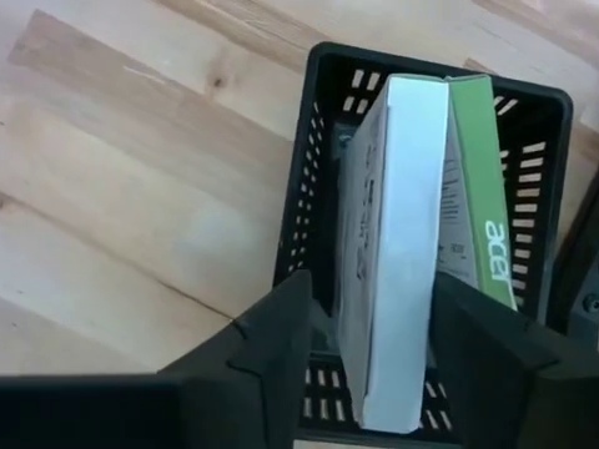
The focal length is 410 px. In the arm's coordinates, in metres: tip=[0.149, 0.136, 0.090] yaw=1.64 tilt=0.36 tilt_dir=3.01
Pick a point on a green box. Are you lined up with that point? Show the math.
Green box: pixel (479, 187)
Spot straight below the gripper: (375, 292)
Error right in the image ~ 0.037 m
Error up in the image ~ 0.030 m
Image right, in the arm's axes = (cos(yaw), sin(yaw)) = (cos(1.64), sin(1.64)) = (-0.069, 0.998)
Image up, in the arm's axes = (-sin(yaw), cos(yaw)) = (-0.998, -0.069)
Move = error right * image right + error up * image up = 0.037 * (-0.069, 0.998) + 0.030 * (-0.998, -0.069) = (-0.032, 0.035) m
Target = tip + move = (0.149, 0.136) + (-0.032, 0.035) = (0.117, 0.171) m
Length of the move = sqrt((-0.032)**2 + 0.035**2) = 0.047 m
Lined up (within 0.02 m)? 0.047 >= 0.02, so no
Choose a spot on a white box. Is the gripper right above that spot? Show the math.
White box: pixel (392, 237)
Spot straight below the gripper: (375, 292)
Error right in the image ~ 0.002 m
Error up in the image ~ 0.016 m
Image right, in the arm's axes = (cos(yaw), sin(yaw)) = (cos(1.64), sin(1.64)) = (-0.069, 0.998)
Image up, in the arm's axes = (-sin(yaw), cos(yaw)) = (-0.998, -0.069)
Move = error right * image right + error up * image up = 0.002 * (-0.069, 0.998) + 0.016 * (-0.998, -0.069) = (-0.016, 0.001) m
Target = tip + move = (0.149, 0.136) + (-0.016, 0.001) = (0.133, 0.137) m
Length of the move = sqrt((-0.016)**2 + 0.001**2) = 0.016 m
Lined up (within 0.02 m)? 0.016 < 0.02, so yes
